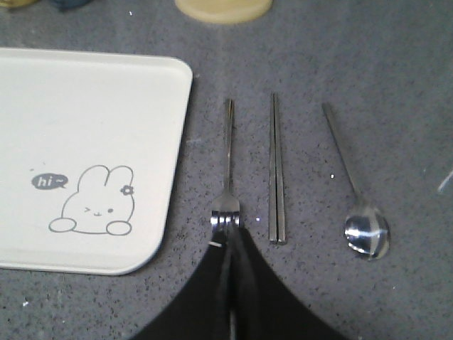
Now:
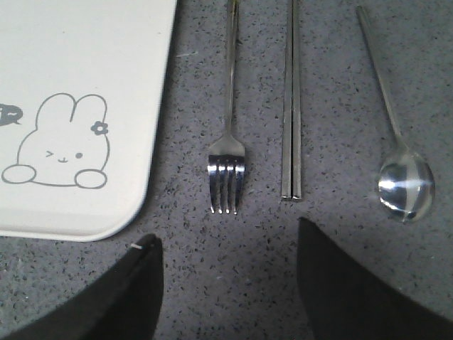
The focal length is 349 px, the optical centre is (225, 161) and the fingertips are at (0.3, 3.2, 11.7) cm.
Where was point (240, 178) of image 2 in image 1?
[236, 226]
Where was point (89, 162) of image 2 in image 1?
[118, 215]
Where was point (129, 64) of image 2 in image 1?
[151, 144]
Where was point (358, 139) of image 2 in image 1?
[328, 197]
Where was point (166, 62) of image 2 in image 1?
[179, 141]
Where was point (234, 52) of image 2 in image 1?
[230, 134]
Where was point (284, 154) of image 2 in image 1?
[270, 208]
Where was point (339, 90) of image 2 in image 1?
[312, 161]
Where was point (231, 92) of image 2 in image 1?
[228, 163]
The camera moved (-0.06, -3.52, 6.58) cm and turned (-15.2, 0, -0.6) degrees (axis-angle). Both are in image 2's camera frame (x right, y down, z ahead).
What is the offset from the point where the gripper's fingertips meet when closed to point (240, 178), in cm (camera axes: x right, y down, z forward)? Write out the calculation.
In image 1: (236, 226)
Lens distortion: small
Corrected for the turn = (236, 226) rotated by (15.2, 0, 0.6) degrees = (236, 133)
Shift in y = 133 - 178 = -45 px
Pixels from centre = 133 - 161 = -28 px
Depth = (focal length × move down - pixels from centre × move ahead) / shift = (349 × (-3.52) - (-28) × 6.58) / (-45) = (-1228.48 - (-184.24)) / (-45) = -1044.24 / (-45) = 23.2 cm
Right of the camera = (x - centre x) × depth / focal length = (240 - 225) × 23.2 / 349 = 1.0 cm
Down from the camera = (y - centre y) × depth / focal length = (178 - 161) × 23.2 / 349 = 1.1 cm
Offset = (right, down, depth) - fingertips = (1.0, 1.1, 23.2) - (0.3, 3.2, 11.7) = (0.7, -2.1, 11.5) cm
Would closing now pinch that exact spot? no
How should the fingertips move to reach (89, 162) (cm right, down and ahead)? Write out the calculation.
In image 1: (118, 215)
Lens distortion: small
Corrected for the turn = (118, 215) rotated by (15.2, 0, 0.6) degrees = (118, 121)
Shift in y = 121 - 162 = -41 px
Pixels from centre = 121 - 161 = -40 px
Depth = (focal length × move down - pixels from centre × move ahead) / shift = (349 × (-3.52) - (-40) × 6.58) / (-41) = (-1228.48 - (-263.2)) / (-41) = -965.28 / (-41) = 23.5 cm
Right of the camera = (x - centre x) × depth / focal length = (89 - 225) × 23.5 / 349 = -9.2 cm
Down from the camera = (y - centre y) × depth / focal length = (162 - 161) × 23.5 / 349 = 0.1 cm
Offset = (right, down, depth) - fingertips = (-9.2, 0.1, 23.5) - (0.3, 3.2, 11.7) = (-9.5, -3.1, 11.8) cm
Would closing now pinch that exact spot? no
